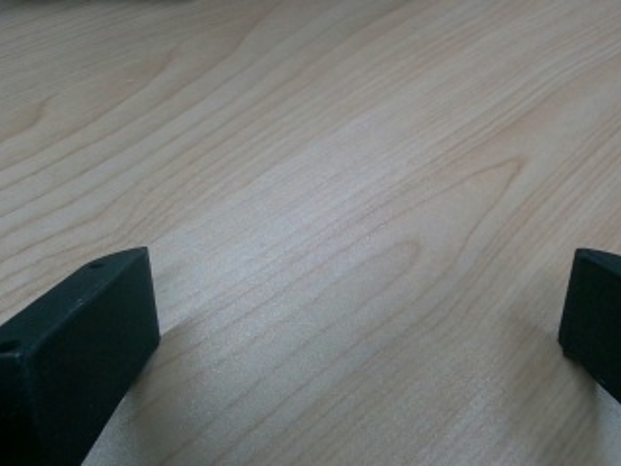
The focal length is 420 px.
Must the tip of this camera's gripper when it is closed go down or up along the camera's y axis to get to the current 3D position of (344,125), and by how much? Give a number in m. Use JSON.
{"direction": "up", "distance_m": 0.042}

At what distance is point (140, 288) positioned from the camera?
0.08m

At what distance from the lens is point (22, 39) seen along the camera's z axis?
173 mm

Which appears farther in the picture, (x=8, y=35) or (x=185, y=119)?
(x=8, y=35)

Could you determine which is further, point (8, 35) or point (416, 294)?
point (8, 35)

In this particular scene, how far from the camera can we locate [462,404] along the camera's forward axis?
8.7 centimetres

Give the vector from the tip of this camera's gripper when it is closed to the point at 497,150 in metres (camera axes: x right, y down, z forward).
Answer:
(0.047, -0.033, 0.020)

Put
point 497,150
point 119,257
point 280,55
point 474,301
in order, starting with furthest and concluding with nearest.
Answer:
1. point 280,55
2. point 497,150
3. point 474,301
4. point 119,257

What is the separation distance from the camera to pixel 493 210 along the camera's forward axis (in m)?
0.12

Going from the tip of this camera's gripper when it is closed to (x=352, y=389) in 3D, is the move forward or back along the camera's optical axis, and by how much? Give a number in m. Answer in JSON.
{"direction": "back", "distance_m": 0.024}

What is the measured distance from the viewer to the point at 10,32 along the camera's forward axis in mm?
177

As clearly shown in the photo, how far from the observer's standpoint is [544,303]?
100 mm

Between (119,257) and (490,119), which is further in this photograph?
(490,119)

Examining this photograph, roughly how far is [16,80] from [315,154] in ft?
0.38

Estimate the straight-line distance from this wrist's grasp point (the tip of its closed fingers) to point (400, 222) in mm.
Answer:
16

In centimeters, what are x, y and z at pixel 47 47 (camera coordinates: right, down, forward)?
(-10.6, -7.5, 16.9)

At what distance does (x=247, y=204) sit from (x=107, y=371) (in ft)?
0.20

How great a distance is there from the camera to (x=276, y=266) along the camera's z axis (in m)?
0.11

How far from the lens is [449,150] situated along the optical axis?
0.13m

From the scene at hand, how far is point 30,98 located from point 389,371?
0.15 m

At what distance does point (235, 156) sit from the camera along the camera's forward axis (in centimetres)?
13.1

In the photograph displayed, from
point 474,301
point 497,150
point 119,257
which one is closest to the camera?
point 119,257

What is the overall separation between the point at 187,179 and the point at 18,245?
1.84 inches

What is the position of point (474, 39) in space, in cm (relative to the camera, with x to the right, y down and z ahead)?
(6.9, -8.1, 17.3)

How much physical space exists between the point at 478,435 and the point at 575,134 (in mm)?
106

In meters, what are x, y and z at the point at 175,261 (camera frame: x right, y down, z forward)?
(-0.034, 0.007, 0.108)

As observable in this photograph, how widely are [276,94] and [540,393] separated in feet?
0.40
